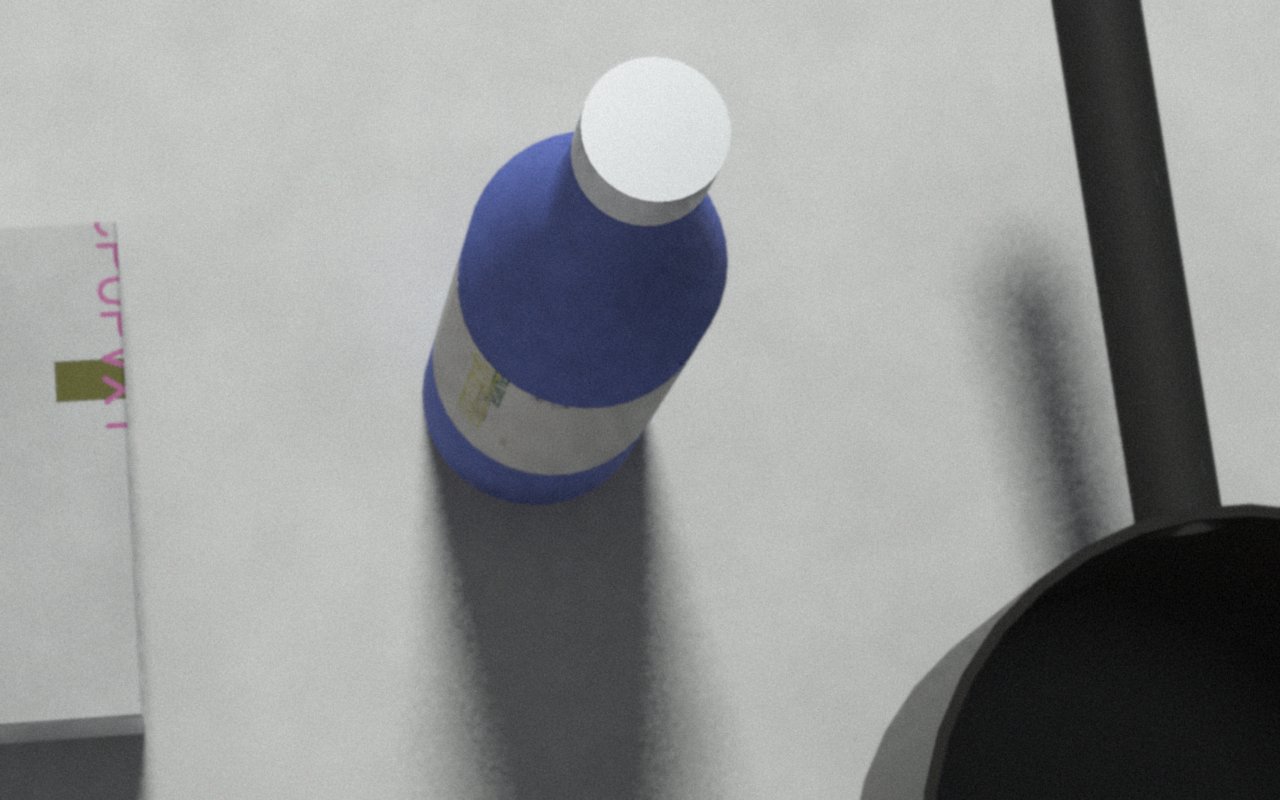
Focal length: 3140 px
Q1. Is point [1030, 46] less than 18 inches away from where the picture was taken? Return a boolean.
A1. false

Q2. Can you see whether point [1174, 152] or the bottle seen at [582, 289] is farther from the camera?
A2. point [1174, 152]

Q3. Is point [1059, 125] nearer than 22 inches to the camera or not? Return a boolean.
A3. false

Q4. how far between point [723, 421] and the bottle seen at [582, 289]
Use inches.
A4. 7.1 inches

